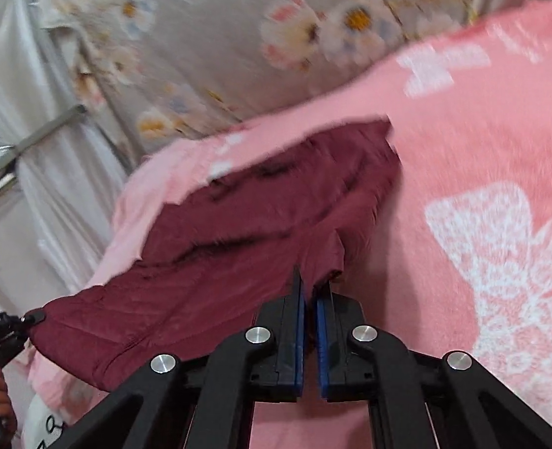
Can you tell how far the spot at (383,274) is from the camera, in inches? Approximately 10.3 in.
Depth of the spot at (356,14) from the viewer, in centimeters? Approximately 61.5 cm.
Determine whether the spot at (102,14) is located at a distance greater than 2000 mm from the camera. No.
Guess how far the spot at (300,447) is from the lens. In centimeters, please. Approximately 17.9 cm.
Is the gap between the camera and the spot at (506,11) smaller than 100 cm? Yes.
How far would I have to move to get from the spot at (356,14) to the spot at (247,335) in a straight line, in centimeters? Approximately 80.0 cm.
